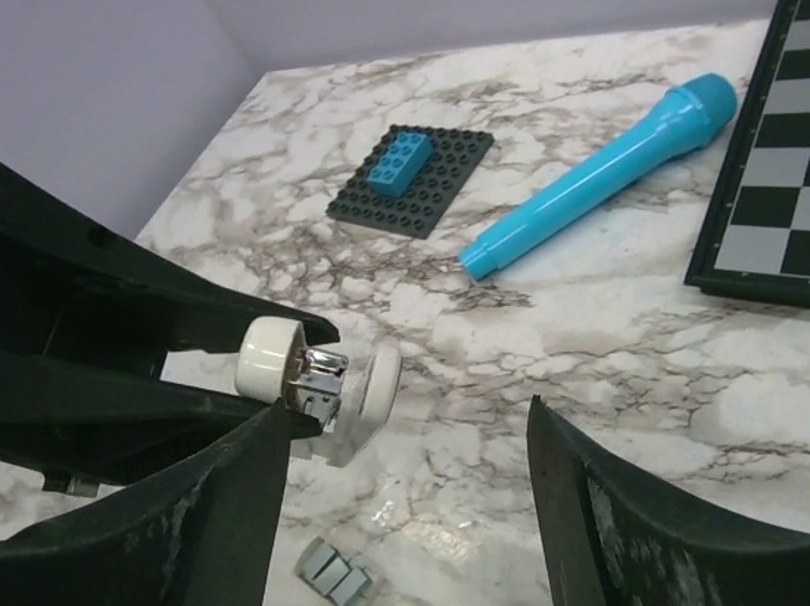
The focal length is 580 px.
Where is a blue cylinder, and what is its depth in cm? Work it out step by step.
Location: (694, 111)
Endpoints: (460, 255), (732, 90)
Apparent size = √((732 − 460)² + (255 − 90)²) = 318 px
Actual size ≈ 22.8 cm
Depth = focal length × actual size / apparent size = 580 × 22.8 / 318 = 41.6 cm
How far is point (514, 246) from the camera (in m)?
0.438
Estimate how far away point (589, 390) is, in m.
0.373
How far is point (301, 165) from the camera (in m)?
0.661
